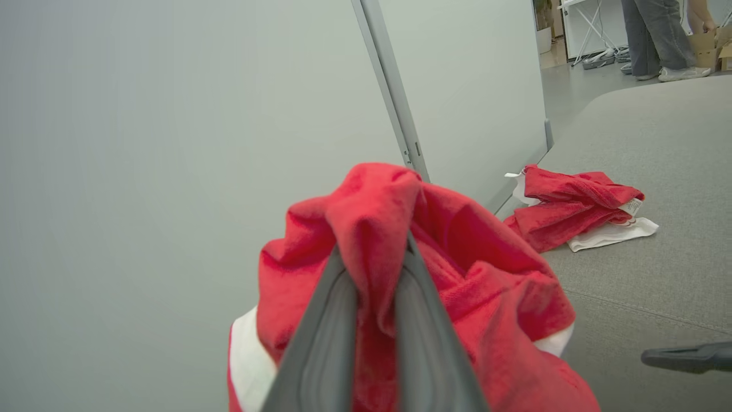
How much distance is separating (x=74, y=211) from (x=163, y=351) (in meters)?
0.248

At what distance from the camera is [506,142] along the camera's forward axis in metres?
1.113

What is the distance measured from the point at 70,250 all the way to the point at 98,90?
212 millimetres

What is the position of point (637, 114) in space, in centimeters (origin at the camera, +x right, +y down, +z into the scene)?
(74.3, -22.3, 73.4)

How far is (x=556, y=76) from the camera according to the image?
133.97 inches

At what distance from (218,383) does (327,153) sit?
0.478 meters

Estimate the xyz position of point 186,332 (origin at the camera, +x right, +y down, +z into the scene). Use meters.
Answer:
(-0.296, 0.227, 0.447)

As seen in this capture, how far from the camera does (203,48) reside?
0.422 metres

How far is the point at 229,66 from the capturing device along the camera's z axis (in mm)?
450

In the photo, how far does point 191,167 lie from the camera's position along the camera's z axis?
1.415ft

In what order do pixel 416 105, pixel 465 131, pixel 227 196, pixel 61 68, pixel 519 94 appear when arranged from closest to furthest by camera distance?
pixel 61 68, pixel 227 196, pixel 416 105, pixel 465 131, pixel 519 94

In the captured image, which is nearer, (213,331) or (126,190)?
(126,190)

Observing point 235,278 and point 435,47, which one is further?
point 435,47

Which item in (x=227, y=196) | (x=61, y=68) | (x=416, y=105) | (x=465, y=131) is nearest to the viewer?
(x=61, y=68)

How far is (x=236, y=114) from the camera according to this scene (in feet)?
1.534

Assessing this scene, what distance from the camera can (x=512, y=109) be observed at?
1.112 m

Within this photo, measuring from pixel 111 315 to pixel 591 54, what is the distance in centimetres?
492.1

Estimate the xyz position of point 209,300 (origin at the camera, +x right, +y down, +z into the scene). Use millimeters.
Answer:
(-267, 178, 465)

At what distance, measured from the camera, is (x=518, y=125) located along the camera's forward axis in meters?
1.165

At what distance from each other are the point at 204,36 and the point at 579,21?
4540 millimetres

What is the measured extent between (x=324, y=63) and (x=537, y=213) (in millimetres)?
488

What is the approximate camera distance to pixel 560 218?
1.401 feet

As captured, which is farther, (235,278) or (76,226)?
(235,278)
